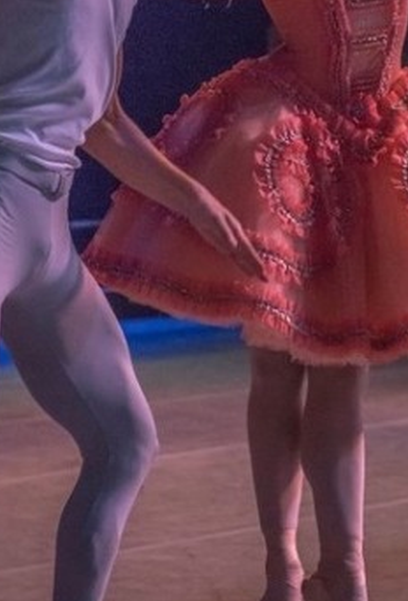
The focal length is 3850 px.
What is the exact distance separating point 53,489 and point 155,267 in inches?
138

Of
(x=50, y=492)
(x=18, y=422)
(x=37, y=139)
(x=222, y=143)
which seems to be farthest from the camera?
(x=18, y=422)

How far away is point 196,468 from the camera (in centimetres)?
967

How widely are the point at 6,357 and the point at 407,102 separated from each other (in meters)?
8.57

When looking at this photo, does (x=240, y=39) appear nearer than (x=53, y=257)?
No

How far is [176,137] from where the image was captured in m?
6.13

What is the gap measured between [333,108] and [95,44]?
99cm

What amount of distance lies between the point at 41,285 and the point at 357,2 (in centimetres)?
111

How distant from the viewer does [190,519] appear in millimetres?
8515

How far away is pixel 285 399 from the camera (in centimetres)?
610

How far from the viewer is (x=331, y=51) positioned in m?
6.09

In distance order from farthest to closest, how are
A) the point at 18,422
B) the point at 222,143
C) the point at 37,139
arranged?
the point at 18,422 → the point at 222,143 → the point at 37,139

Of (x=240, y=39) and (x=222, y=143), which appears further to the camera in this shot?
(x=240, y=39)

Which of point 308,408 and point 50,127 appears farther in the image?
point 308,408

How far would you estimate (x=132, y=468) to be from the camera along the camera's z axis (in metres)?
5.42

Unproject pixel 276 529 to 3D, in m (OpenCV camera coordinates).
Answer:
(0.12, 0.36, 6.09)

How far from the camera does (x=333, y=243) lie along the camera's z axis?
5960mm

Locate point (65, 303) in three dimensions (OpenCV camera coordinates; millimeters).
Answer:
(-189, 4, 5265)

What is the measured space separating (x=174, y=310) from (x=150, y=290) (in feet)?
0.16

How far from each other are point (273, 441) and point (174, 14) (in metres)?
11.9

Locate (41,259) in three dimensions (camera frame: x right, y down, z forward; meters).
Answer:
(-0.22, -0.06, 5.14)

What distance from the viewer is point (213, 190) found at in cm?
595

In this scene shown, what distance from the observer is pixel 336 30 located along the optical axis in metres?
6.07
